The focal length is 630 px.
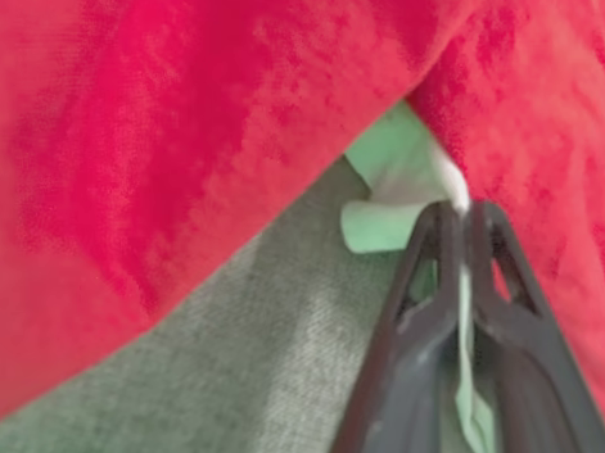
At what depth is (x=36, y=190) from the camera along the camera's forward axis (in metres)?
0.093

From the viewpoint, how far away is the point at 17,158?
0.295 ft

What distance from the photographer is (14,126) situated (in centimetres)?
8.9

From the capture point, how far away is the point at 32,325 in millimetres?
92

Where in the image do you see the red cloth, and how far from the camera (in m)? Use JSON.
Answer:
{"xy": [30, 3], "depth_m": 0.088}
